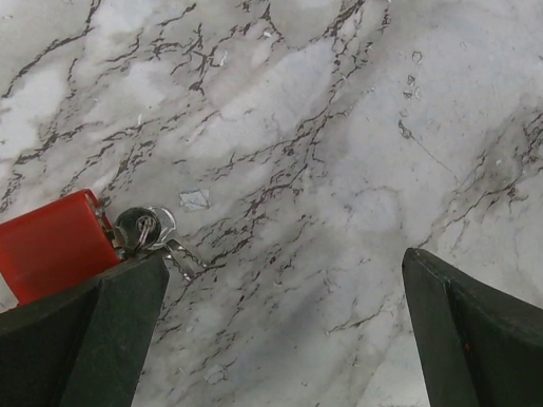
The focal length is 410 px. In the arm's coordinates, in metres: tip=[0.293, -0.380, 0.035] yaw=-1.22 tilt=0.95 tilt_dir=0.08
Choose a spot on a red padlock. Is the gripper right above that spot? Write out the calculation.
Red padlock: at (44, 251)
Going straight down, the gripper lands at: (268, 254)
Error right in the picture: about -0.075 m
Error up in the picture: about 0.005 m
Picture right, in the arm's axes = (cos(yaw), sin(yaw)) = (cos(-1.22), sin(-1.22)) = (0.344, -0.939)
Picture up, in the arm's axes = (-sin(yaw), cos(yaw)) = (0.939, 0.344)
Move = error right * picture right + error up * picture up = -0.075 * (0.344, -0.939) + 0.005 * (0.939, 0.344) = (-0.021, 0.072) m
Target = tip + move = (0.293, -0.380) + (-0.021, 0.072) = (0.272, -0.308) m
Length of the move = sqrt((-0.021)^2 + 0.072^2) = 0.075 m
Lined up (within 0.02 m)? 0.075 >= 0.02, so no
